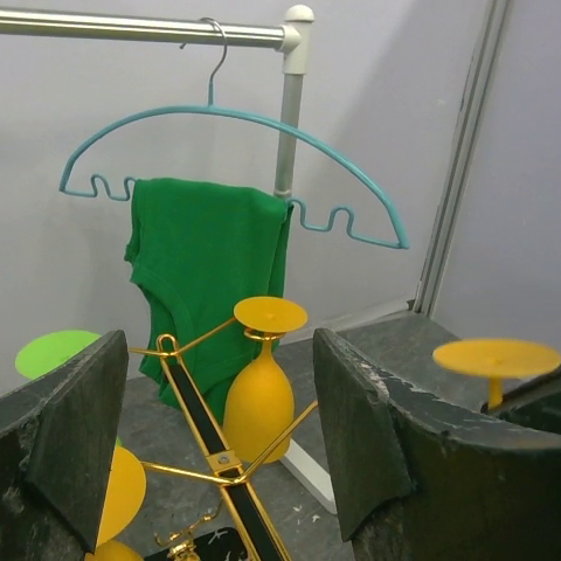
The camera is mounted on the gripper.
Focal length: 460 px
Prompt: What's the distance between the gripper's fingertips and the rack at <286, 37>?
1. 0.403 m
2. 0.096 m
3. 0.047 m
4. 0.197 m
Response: 1

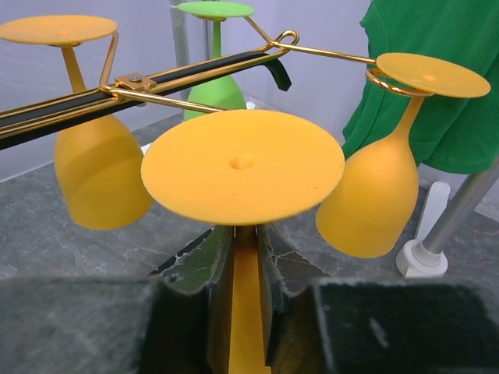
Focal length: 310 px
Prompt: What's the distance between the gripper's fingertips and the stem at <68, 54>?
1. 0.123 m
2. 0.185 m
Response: 2

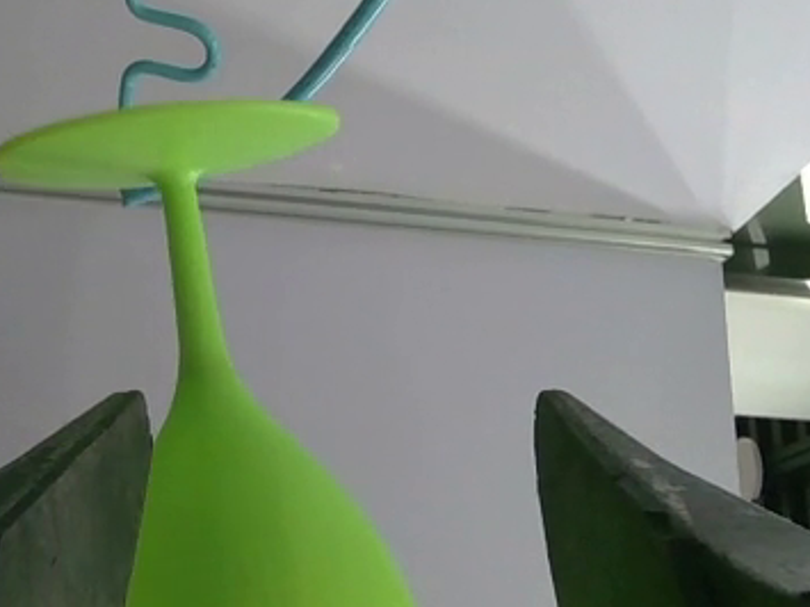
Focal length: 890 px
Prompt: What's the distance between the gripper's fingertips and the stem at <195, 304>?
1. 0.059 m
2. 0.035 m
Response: 1

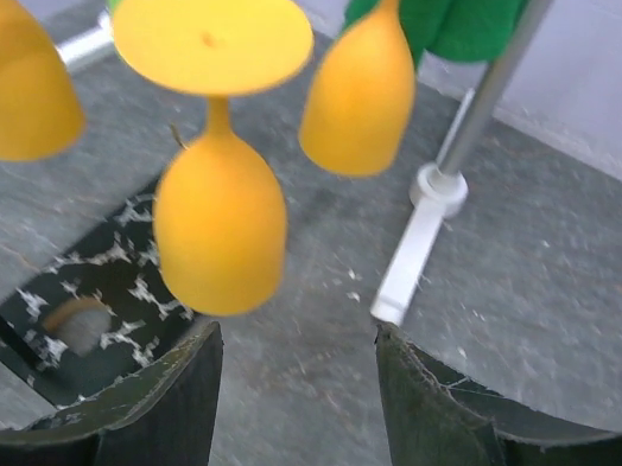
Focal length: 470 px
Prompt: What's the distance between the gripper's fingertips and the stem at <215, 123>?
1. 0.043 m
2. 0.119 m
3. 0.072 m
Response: 2

